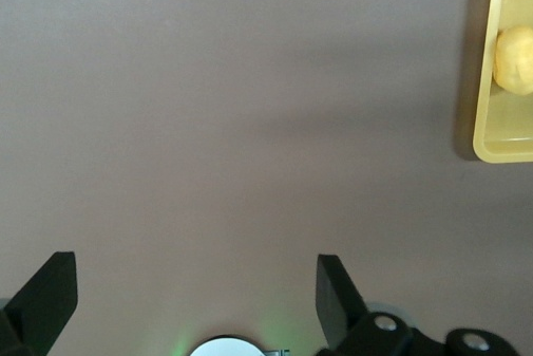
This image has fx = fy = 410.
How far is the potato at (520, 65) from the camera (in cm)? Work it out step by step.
True size ≈ 9.1 cm
Endpoints: (520, 25), (520, 94)
Size in pixels = 94 − 25 = 69 px
Distance from the camera = focal length × true size / size in pixels = 410 × 9.1 / 69 = 54.1 cm
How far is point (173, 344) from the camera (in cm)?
68.3
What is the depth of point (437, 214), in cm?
62.0
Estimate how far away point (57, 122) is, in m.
0.589
